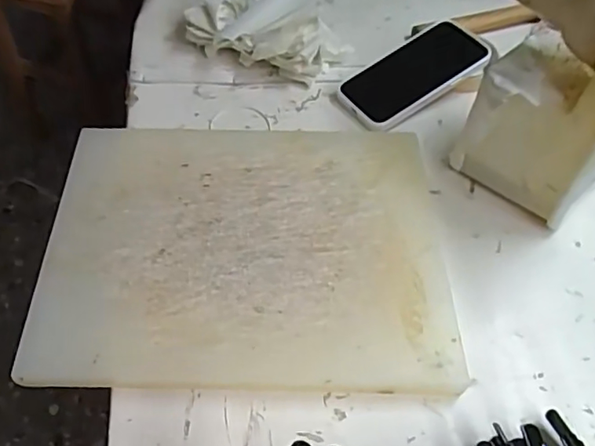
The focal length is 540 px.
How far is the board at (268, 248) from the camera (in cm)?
48.7
